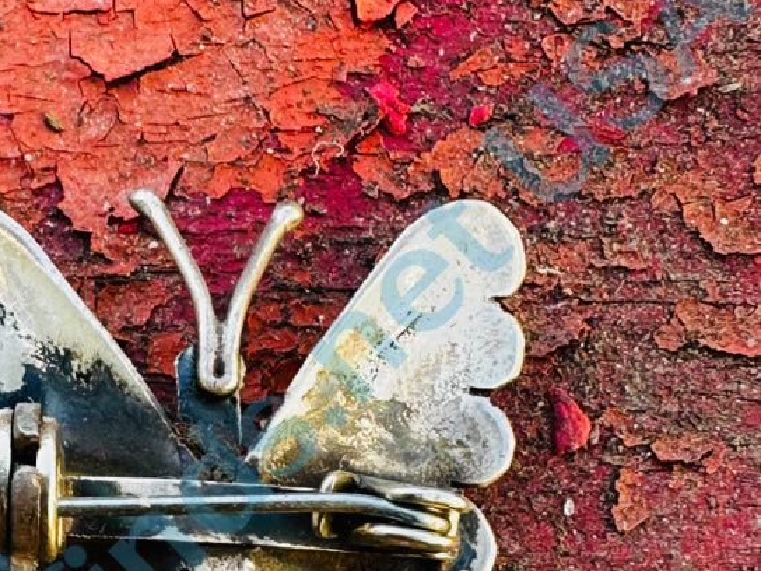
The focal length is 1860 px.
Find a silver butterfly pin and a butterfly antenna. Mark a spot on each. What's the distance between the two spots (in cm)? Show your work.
Silver butterfly pin: pixel (213, 554), depth ≈ 8.7 cm
Butterfly antenna: pixel (207, 325), depth ≈ 8.7 cm
Gap in the image plane ≈ 1.1 cm
Depth gap = 8.7 − 8.7 = 0.0 cm
Straight-line distance = √(gap in the image plane² + depth gap²) = √(1.1² + 0.0²) = 1.1 cm
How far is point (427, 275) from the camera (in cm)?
8.7
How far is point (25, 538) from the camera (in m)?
0.08
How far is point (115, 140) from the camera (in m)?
0.09
